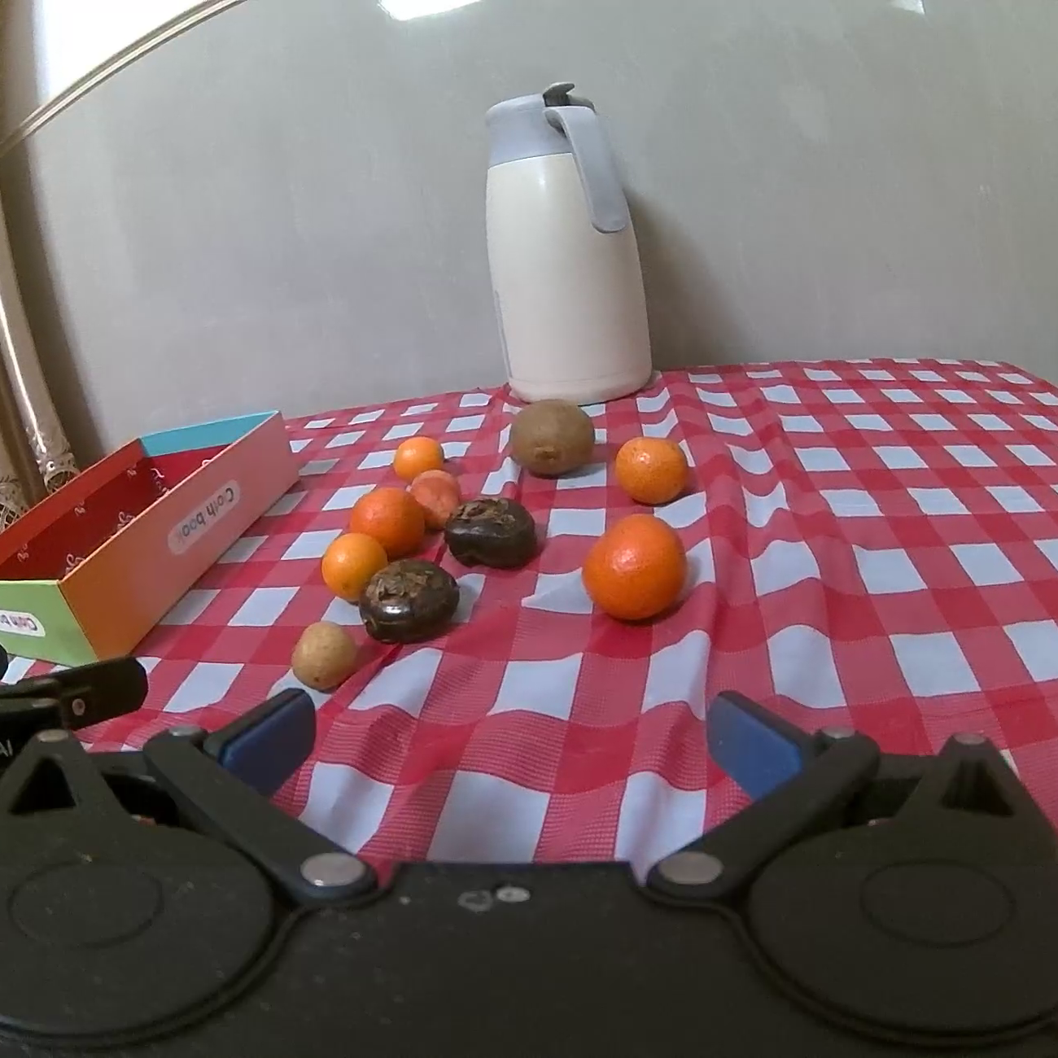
<question>A puck slides from the small tan fruit at (323, 659) horizontally toward the left border of the image. Will it go over the image's central vertical line?</question>
<answer>no</answer>
<question>Poking the small tan fruit at (323, 659) so it drifts toward the white jug at (562, 247): right or left side, as the camera sees it?</question>
<answer>left</answer>
